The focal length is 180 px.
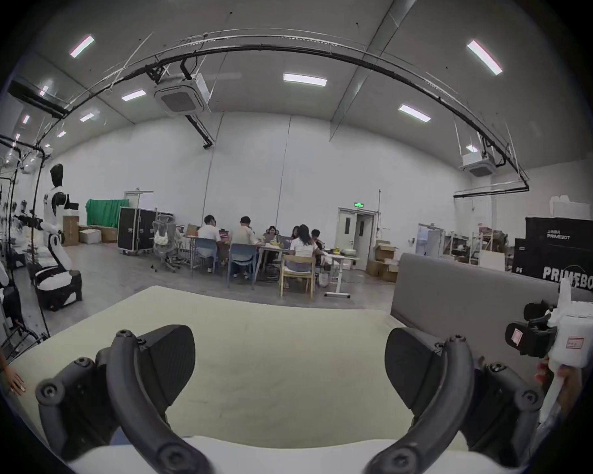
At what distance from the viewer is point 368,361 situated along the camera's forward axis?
0.701 metres

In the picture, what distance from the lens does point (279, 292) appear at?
3.151 metres

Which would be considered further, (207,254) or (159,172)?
(159,172)

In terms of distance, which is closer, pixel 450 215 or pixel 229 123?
pixel 229 123

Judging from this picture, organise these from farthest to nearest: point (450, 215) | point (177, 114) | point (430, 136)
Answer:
1. point (450, 215)
2. point (430, 136)
3. point (177, 114)

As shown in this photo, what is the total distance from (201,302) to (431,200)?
886.8 cm

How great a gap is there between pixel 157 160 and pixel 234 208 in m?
3.958

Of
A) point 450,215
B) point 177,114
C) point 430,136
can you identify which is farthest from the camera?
point 450,215

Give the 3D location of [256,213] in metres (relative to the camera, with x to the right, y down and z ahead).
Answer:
(-1.295, -0.765, 5.887)

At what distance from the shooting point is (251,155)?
19.065ft

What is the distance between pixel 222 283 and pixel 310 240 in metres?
1.786

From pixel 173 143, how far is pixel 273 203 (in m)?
4.727

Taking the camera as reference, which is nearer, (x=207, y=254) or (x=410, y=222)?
(x=207, y=254)

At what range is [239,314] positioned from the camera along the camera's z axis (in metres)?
1.071

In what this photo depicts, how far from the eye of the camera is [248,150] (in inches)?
228.00

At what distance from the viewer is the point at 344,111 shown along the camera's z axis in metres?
4.358

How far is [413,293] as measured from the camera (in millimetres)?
1089

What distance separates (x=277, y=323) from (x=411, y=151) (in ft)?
28.128

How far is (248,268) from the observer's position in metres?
3.768

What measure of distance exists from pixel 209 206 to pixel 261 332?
5763 millimetres

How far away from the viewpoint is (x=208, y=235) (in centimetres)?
314.6

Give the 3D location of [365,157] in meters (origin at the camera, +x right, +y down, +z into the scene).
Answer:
(2.607, -2.986, 6.229)

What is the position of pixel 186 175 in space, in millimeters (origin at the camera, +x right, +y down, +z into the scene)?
(-3923, -2256, 5591)
